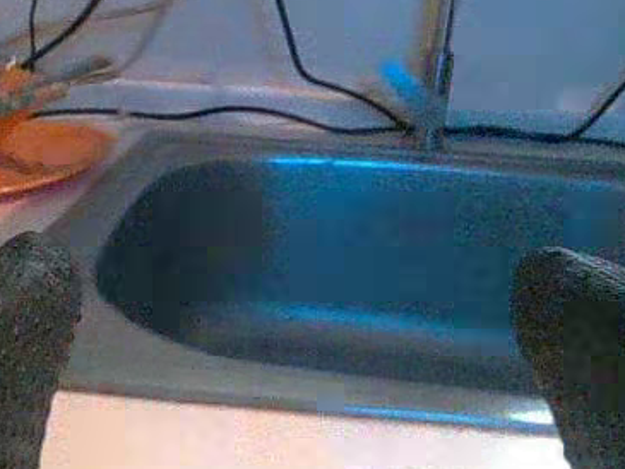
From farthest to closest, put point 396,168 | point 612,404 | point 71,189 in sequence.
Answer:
point 396,168 → point 71,189 → point 612,404

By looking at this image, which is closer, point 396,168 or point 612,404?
point 612,404

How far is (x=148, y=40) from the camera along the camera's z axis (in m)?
0.641

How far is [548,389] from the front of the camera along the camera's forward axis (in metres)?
0.098

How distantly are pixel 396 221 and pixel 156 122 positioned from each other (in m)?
0.242

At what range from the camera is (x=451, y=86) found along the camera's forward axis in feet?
2.204

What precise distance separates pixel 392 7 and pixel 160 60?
22.1 centimetres

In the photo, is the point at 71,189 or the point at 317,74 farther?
the point at 317,74

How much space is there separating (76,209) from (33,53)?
26.9cm

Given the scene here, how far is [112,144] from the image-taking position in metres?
0.527

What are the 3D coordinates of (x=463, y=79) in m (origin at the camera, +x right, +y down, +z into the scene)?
(0.140, -0.146, 0.668)

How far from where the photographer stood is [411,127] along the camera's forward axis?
657 mm

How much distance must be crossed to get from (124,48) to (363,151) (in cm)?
24.7

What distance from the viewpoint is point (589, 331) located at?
0.288 ft

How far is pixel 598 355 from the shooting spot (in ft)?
0.282

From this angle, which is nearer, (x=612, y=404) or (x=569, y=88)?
(x=612, y=404)

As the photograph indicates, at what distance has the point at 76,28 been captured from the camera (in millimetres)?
580

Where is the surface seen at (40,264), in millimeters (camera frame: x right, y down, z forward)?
(-36, 4, 90)

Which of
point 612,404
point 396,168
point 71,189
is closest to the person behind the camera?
point 612,404

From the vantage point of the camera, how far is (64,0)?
62.0 centimetres

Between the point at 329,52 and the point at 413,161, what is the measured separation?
0.131m

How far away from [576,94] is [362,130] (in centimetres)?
20.1

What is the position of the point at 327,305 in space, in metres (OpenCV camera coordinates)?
(0.012, 0.063, 0.629)
